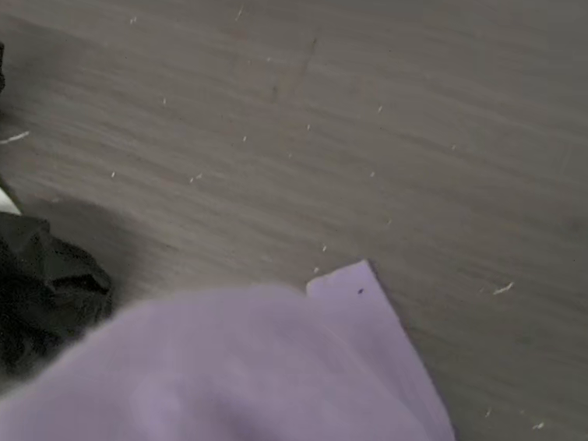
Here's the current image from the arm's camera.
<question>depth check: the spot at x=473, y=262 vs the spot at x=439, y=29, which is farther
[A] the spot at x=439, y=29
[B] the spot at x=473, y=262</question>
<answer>[A]</answer>
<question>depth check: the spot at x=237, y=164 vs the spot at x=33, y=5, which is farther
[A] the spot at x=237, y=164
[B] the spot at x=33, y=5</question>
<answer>[B]</answer>
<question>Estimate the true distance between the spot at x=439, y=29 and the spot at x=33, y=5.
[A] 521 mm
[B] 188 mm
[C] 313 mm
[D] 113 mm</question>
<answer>[C]</answer>
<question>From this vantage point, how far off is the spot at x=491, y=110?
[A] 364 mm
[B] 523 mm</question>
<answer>[A]</answer>
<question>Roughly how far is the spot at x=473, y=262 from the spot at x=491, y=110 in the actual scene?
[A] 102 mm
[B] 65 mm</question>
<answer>[A]</answer>
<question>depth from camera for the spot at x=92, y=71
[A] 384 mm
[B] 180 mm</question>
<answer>[A]</answer>
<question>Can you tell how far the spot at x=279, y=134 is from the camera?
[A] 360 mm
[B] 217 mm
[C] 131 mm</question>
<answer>[A]</answer>
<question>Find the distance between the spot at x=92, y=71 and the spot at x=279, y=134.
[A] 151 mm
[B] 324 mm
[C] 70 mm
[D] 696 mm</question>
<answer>[A]</answer>
